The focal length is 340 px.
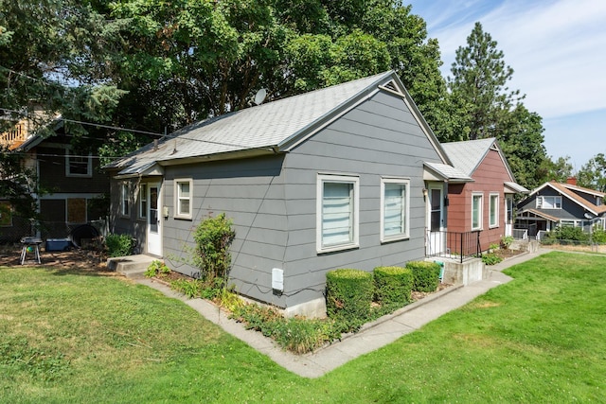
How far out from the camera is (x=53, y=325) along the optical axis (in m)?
5.45

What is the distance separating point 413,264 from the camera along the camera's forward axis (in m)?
9.16

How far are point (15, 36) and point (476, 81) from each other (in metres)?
33.6

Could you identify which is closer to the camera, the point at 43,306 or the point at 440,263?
the point at 43,306

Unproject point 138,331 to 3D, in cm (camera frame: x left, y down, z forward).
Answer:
(272, 215, 566)

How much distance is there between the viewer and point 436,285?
908 centimetres

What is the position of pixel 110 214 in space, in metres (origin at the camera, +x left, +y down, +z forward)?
(7.89, 0.50, 13.98)

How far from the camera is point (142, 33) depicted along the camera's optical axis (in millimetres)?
12250

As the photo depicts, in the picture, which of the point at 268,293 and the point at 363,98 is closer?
the point at 268,293

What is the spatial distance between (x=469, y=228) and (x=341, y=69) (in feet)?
30.0

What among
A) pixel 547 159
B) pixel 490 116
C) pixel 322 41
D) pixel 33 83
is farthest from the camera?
pixel 547 159

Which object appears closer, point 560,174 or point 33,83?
point 33,83

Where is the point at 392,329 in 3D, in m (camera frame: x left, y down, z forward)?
(-1.75, 2.49, 6.66)

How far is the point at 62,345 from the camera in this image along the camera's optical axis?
4.89 m

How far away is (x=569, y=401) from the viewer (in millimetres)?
4246

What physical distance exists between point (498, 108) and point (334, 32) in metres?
20.9

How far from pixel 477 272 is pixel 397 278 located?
412cm

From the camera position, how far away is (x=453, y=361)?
527 cm

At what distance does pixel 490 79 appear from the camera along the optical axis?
103 ft

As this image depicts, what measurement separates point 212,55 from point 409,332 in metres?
12.1

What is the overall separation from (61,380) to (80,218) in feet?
53.0

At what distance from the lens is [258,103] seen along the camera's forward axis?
40.1 ft

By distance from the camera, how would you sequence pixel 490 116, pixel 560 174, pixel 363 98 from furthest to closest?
pixel 560 174 → pixel 490 116 → pixel 363 98
